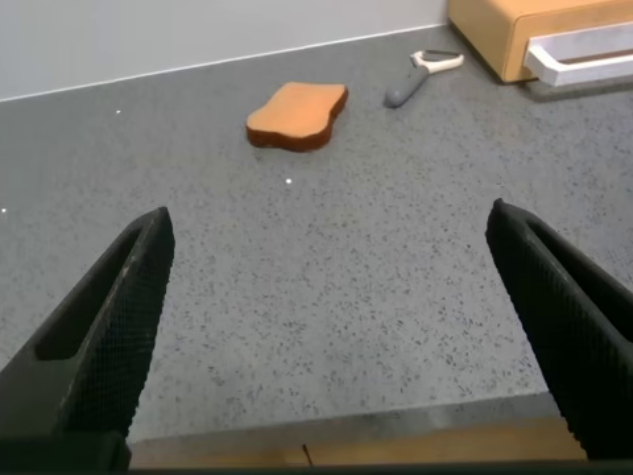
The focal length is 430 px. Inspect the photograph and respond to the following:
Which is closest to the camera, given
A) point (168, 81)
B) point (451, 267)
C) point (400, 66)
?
point (451, 267)

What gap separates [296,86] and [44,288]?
349 millimetres

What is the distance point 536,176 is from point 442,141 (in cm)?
9.6

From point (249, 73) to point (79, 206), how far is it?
31.0 centimetres

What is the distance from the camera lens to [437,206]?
0.379m

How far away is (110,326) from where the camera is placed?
7.8 cm

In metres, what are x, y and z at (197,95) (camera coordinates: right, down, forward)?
(-0.165, -0.196, 0.579)

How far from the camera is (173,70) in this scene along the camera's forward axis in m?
0.651

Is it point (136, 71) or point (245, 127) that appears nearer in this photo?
point (245, 127)

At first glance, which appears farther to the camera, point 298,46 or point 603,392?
point 298,46

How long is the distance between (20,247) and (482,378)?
421 mm

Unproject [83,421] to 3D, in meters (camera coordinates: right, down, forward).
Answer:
(-0.037, 0.030, 0.066)

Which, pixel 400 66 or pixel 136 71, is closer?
pixel 400 66

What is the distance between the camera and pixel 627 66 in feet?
1.429

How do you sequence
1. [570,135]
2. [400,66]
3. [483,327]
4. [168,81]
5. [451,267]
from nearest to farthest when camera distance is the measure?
[483,327] < [451,267] < [570,135] < [400,66] < [168,81]

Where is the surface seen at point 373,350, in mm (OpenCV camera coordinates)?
(38, 76, 290)

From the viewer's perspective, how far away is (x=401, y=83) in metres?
0.501

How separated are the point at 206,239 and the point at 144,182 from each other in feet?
0.420

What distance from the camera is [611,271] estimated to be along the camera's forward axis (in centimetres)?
31.4

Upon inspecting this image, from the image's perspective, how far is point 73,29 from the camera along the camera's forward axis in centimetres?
59.7

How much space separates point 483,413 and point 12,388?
26.1 centimetres

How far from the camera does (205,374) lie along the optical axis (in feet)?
0.948

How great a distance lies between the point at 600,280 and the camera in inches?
3.50
